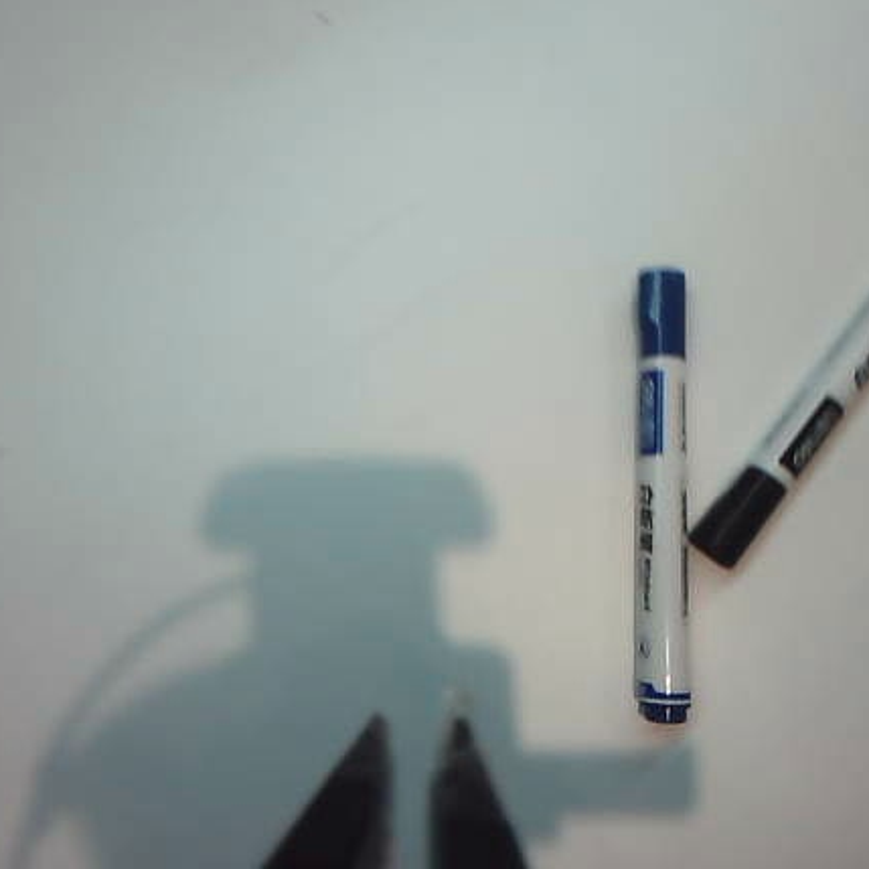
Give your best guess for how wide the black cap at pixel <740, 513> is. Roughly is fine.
About 16 millimeters.
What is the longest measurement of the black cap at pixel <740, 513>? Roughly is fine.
About 32 millimeters.
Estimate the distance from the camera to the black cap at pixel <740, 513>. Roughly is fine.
About 287 millimeters.
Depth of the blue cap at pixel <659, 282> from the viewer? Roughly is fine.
About 305 millimeters.
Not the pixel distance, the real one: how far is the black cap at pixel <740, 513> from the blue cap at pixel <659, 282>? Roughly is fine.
About 80 millimeters.
